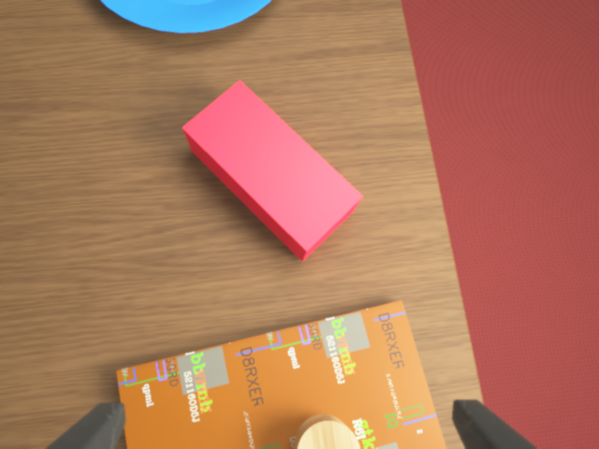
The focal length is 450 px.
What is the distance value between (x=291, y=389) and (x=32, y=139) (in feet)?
0.910

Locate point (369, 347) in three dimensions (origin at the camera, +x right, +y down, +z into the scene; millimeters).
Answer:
(49, 86, 313)

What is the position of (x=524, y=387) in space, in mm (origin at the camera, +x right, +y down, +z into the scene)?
(508, 369, 1020)

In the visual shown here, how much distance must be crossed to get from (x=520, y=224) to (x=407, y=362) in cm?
94.2

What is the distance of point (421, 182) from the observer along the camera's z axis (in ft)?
1.191

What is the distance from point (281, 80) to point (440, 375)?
265 millimetres

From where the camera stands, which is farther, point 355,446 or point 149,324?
point 149,324

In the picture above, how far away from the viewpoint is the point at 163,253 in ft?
1.092

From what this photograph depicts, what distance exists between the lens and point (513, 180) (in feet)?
3.775

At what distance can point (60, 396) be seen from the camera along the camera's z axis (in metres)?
0.303

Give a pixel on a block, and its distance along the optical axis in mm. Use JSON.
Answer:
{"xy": [271, 169], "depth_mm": 314}

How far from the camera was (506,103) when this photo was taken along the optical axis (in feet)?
3.961

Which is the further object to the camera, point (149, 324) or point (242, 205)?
point (242, 205)

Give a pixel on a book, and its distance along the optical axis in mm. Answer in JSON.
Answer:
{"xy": [287, 388], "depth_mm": 302}

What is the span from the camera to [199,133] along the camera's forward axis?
31.8cm

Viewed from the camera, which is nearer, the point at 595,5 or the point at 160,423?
the point at 160,423

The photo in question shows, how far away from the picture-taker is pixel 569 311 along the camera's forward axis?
1.073 meters

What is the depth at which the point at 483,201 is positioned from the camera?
3.706ft

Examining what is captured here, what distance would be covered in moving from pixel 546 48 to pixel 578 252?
0.580 meters
